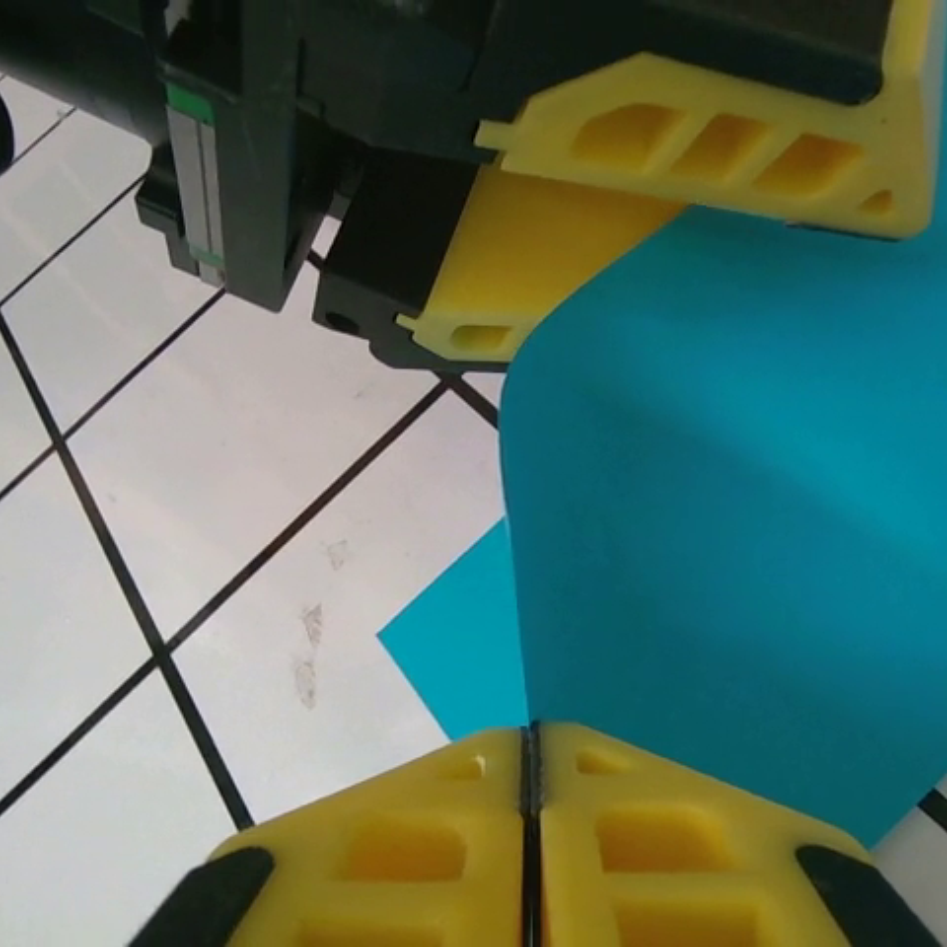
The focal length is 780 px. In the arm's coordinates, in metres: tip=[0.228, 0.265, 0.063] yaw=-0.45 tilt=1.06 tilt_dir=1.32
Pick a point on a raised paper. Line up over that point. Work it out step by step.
Raised paper: pixel (813, 513)
Going straight down, the gripper lands at: (638, 831)
Offset right in the picture ≈ 0.039 m
Offset up in the picture ≈ 0.043 m
Picture right, in the arm's axes = (cos(yaw), sin(yaw)) = (cos(-0.45), sin(-0.45)) = (0.900, -0.435)
Picture up, in the arm's axes = (-sin(yaw), cos(yaw)) = (0.435, 0.900)
Move = offset right × picture right + offset up × picture up = 0.039 × (0.900, -0.435) + 0.043 × (0.435, 0.900) = (0.054, 0.022) m
New position = tip + move = (0.228, 0.265) + (0.054, 0.022) = (0.282, 0.287) m
Distance to move = √(0.054² + 0.022²) = 0.058 m
Already lined up (within 0.02 m)? 0.058 ≥ 0.02, so no
